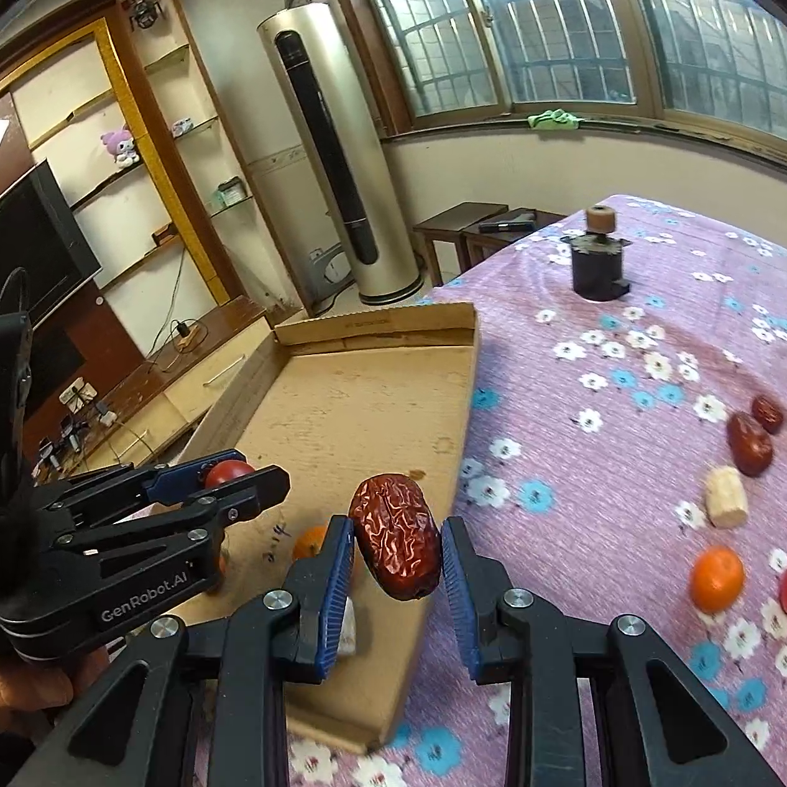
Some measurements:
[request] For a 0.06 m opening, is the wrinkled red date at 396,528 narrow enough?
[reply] Yes.
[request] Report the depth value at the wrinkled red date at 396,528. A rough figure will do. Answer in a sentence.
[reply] The range from the camera to the wrinkled red date at 396,528 is 0.12 m.
